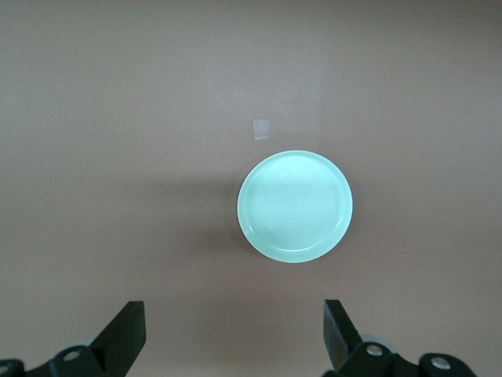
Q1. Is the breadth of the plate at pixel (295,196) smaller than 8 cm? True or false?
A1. false

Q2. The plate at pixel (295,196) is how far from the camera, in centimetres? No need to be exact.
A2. 50

